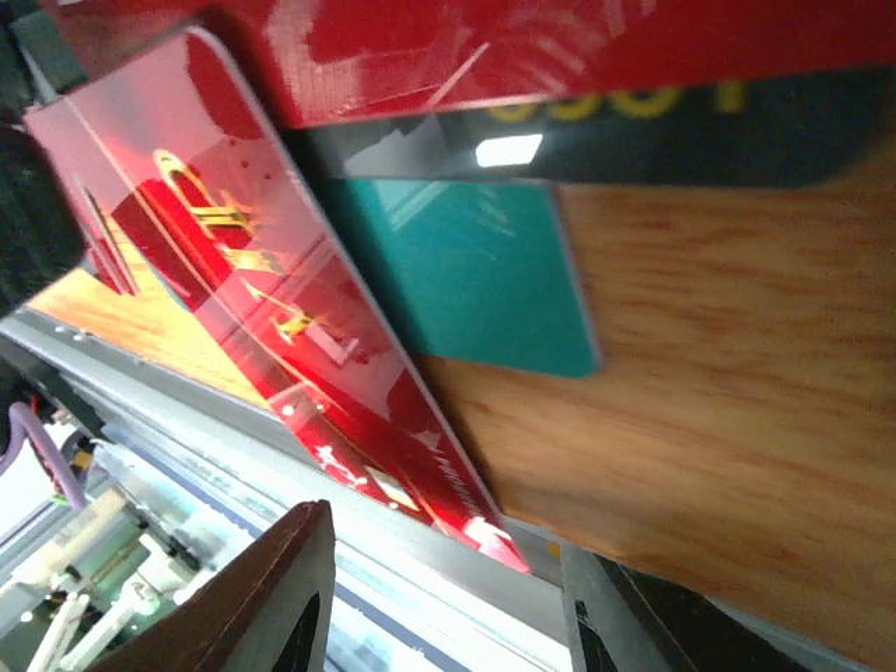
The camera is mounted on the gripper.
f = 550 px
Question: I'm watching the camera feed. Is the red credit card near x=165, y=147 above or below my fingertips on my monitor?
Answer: above

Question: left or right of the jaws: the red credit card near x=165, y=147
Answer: left

